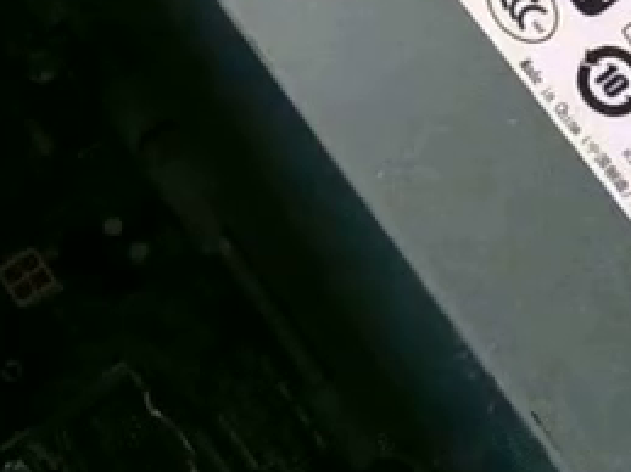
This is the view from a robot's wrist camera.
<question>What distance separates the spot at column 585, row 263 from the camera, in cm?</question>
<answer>9.0cm</answer>
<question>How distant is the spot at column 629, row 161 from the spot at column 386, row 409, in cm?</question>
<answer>10.7cm</answer>
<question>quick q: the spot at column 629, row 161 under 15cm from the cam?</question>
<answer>yes</answer>
